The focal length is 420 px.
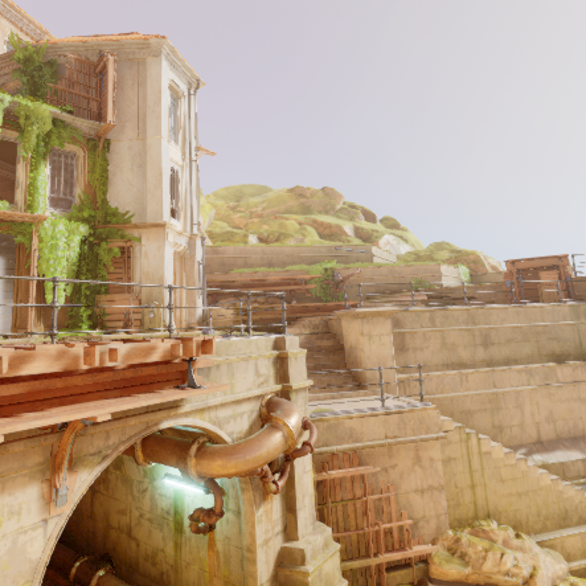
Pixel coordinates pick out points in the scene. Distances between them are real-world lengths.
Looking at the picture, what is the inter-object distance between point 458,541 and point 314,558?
4.15 meters

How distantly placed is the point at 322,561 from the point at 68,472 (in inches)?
224

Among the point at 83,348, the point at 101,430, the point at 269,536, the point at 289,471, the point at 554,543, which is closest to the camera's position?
the point at 83,348

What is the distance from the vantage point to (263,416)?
8.58m

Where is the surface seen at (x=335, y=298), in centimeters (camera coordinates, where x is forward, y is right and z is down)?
(2237, 208, 18)

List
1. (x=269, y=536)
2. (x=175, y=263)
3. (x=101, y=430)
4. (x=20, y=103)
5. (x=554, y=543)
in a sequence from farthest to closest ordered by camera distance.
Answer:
1. (x=175, y=263)
2. (x=20, y=103)
3. (x=554, y=543)
4. (x=269, y=536)
5. (x=101, y=430)

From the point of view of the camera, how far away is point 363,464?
10.5m

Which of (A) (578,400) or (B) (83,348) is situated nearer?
(B) (83,348)

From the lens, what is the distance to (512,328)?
53.5 ft

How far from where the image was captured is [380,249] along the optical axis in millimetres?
26378

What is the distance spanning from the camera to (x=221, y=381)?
7.75 m

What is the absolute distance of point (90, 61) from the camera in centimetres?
1689

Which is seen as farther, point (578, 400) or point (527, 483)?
point (578, 400)

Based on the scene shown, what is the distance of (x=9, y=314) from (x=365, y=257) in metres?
18.0

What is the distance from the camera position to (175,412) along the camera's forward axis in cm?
669

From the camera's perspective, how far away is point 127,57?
1749 centimetres

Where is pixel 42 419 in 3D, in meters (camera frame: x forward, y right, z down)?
(4.27, -2.60, 1.31)

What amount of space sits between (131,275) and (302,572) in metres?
12.3

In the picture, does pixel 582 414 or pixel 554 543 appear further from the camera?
pixel 582 414

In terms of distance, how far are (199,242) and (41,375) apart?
15481 mm

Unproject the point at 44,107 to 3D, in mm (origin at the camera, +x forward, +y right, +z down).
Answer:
(14976, -9706, -7228)

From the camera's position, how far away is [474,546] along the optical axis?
1099 cm

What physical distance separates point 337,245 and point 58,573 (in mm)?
18812
